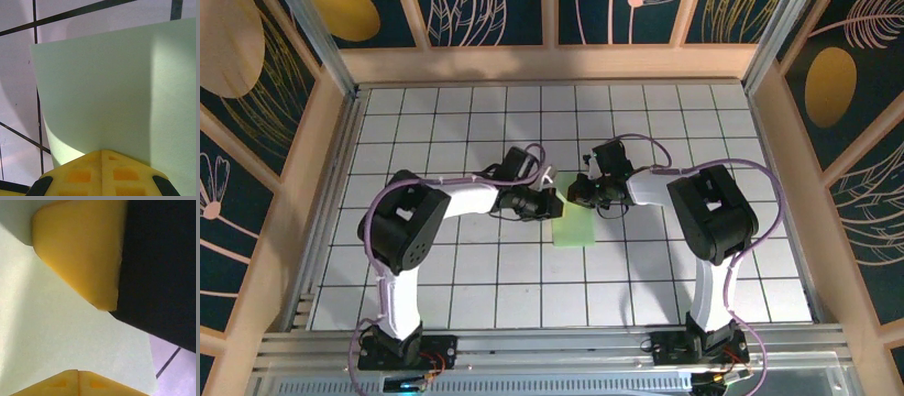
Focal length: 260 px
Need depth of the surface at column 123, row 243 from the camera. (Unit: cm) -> 6.6 cm
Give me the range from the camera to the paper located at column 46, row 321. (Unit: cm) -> 10.2 cm
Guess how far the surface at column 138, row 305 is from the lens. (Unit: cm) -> 7.3 cm
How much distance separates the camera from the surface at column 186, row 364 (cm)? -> 21.8 cm
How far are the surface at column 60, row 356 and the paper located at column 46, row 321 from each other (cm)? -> 1.8 cm
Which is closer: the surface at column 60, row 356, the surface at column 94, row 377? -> the surface at column 94, row 377
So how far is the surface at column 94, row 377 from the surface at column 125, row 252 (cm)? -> 4.2 cm
